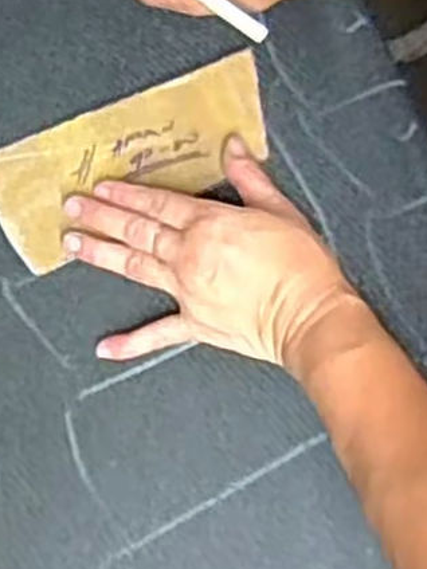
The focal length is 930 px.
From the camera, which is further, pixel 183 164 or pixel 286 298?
pixel 183 164

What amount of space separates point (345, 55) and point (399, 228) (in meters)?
0.108

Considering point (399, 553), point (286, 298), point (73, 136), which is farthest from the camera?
point (73, 136)

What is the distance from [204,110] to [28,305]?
14.6 centimetres

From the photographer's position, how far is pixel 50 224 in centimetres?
51.1

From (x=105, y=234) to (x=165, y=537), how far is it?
159 mm

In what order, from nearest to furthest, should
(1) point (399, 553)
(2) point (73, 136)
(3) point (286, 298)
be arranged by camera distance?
(1) point (399, 553) < (3) point (286, 298) < (2) point (73, 136)

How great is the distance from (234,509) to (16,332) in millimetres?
147

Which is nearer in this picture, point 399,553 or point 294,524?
point 399,553

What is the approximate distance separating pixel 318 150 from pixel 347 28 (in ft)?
0.261

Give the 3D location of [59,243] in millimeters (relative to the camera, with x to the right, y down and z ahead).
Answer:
(-84, -23, 510)

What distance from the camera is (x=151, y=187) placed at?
0.509 metres

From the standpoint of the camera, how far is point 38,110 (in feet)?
1.711

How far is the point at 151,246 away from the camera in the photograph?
19.35 inches

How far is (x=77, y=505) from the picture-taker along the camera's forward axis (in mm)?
489

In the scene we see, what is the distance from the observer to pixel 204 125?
1.713 feet

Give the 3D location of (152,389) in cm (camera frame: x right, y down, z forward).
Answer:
(-3.2, 5.5, 49.9)

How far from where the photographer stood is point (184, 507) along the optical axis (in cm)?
49.2

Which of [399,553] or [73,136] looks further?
[73,136]

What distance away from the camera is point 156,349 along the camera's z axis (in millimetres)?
496

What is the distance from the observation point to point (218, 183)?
0.520m

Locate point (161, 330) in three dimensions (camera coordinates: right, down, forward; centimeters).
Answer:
(-2.7, 2.4, 49.5)

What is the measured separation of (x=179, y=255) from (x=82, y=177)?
0.255 feet
